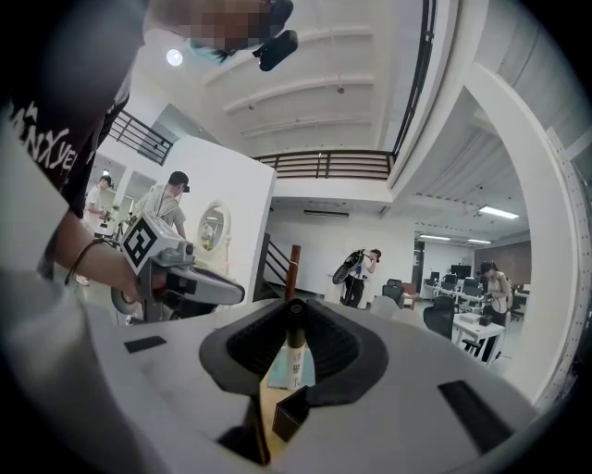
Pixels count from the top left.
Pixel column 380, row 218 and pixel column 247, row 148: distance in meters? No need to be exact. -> 7.4
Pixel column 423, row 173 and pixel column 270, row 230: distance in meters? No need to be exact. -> 4.1
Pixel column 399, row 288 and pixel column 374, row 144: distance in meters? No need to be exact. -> 4.9
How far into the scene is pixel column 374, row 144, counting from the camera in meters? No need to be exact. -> 4.4
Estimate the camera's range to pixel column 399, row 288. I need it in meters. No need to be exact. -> 2.6
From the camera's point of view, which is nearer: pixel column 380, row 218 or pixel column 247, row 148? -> pixel column 380, row 218
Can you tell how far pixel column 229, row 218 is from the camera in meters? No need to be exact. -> 1.6
